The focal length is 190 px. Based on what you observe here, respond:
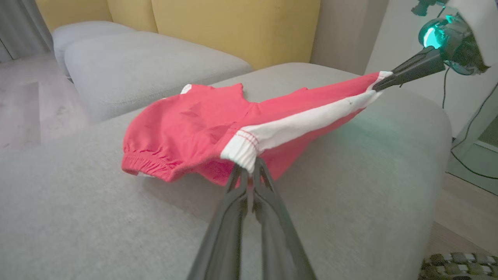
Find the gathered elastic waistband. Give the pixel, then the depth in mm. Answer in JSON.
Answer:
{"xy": [148, 165], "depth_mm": 192}

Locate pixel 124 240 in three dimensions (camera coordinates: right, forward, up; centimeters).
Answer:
(-11.4, 17.2, -8.5)

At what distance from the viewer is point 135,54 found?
0.708 meters

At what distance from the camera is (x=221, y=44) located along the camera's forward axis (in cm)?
90.2

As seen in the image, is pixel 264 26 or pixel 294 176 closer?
pixel 294 176

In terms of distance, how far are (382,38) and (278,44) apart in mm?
577

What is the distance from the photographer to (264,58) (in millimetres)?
770

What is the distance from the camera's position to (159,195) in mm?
207

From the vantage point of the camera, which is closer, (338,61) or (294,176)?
(294,176)

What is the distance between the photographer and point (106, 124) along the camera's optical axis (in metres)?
0.328

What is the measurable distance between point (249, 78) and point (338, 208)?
15.51 inches

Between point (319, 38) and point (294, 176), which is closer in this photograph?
point (294, 176)

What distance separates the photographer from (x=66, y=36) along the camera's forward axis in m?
1.243

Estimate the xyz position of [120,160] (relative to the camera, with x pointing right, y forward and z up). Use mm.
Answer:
(-170, 249, -16)

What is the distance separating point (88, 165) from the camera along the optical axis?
0.244 metres

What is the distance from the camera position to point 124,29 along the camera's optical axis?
139.1 centimetres

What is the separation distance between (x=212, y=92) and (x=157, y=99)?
9.60 inches

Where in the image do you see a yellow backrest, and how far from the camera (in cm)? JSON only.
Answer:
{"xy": [233, 27], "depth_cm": 80.5}

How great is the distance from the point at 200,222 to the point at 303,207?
0.113 metres
